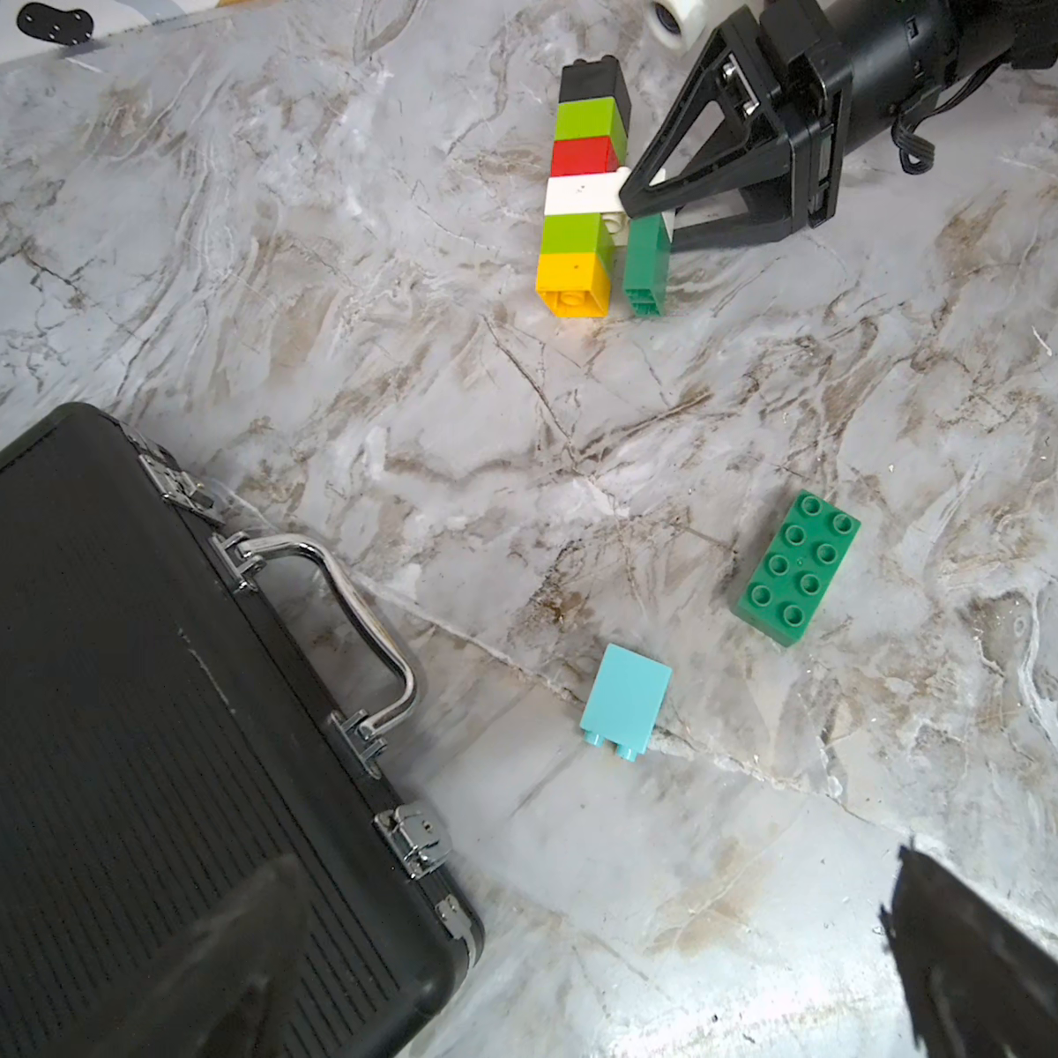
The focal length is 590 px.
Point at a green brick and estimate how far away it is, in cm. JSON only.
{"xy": [797, 567], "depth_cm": 27.9}
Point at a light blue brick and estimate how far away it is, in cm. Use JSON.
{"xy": [627, 696], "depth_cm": 27.0}
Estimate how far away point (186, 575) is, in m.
0.249
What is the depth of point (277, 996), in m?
0.086
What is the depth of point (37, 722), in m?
0.229
